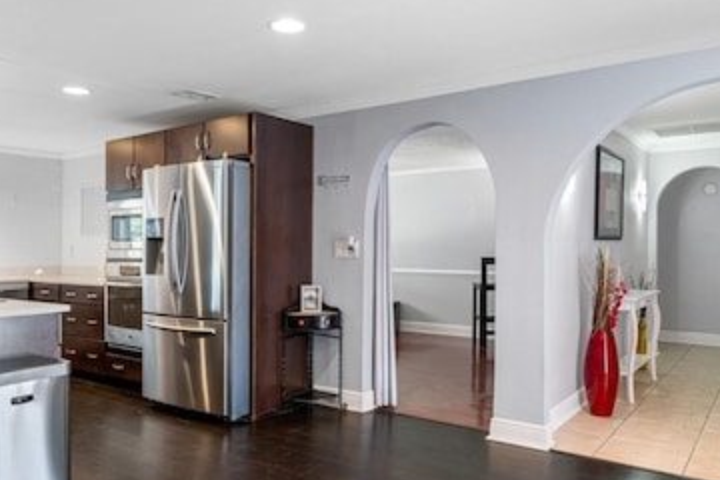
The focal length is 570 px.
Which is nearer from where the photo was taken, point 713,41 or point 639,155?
point 713,41

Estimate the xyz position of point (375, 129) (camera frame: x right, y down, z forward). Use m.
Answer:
(0.12, -0.86, 4.46)

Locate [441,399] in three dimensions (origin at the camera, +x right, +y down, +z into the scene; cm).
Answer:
(69, 136, 487)

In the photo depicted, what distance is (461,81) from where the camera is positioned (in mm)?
3943

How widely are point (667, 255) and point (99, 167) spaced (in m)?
7.27

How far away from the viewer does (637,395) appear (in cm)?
496

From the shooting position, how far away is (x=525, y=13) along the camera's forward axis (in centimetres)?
283

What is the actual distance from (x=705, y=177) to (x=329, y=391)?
584 centimetres

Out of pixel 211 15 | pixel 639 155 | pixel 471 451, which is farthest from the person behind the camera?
pixel 639 155

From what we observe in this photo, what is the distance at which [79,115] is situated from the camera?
202 inches

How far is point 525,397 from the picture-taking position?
3.73m

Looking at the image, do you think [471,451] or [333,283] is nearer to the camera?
[471,451]

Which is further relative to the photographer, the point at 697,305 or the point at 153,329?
the point at 697,305

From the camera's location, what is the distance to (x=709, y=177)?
24.3ft

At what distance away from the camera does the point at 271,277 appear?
4454 millimetres

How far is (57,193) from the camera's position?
7131mm

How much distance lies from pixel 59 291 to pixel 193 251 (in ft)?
8.00

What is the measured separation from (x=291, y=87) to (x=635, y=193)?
4227 millimetres

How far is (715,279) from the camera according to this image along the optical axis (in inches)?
287

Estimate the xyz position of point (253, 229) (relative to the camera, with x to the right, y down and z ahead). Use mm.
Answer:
(-805, -79, 4343)

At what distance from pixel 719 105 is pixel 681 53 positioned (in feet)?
7.01

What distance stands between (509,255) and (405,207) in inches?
209

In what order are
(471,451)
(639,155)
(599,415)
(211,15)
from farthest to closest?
(639,155) → (599,415) → (471,451) → (211,15)
